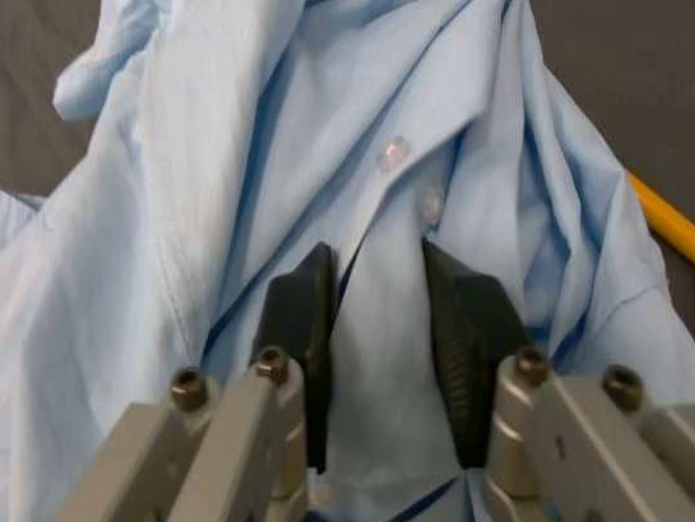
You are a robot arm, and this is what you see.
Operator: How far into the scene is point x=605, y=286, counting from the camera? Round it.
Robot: Approximately 14 cm.
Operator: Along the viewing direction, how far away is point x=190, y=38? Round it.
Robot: I'd say 16 cm.
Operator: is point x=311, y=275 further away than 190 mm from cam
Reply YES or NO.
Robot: NO
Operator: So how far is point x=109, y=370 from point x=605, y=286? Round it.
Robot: They're about 17 cm apart.
